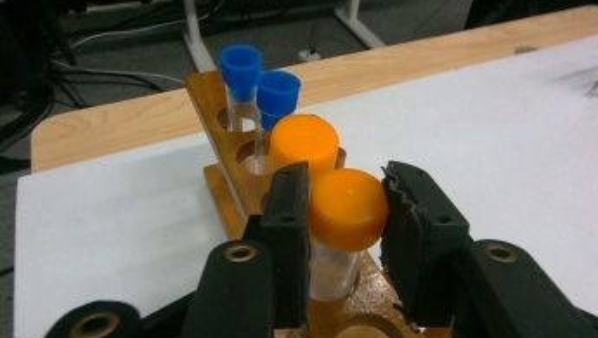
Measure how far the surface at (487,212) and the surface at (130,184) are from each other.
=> The vector from the surface at (487,212) to the surface at (130,184) has a length of 25.1 cm.
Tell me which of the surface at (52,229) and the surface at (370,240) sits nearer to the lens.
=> Comparing how far the surface at (52,229) and the surface at (370,240) are from the camera, the nearer is the surface at (370,240).
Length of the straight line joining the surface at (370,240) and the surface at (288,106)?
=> The distance separating the surface at (370,240) and the surface at (288,106) is roughly 6.9 cm.
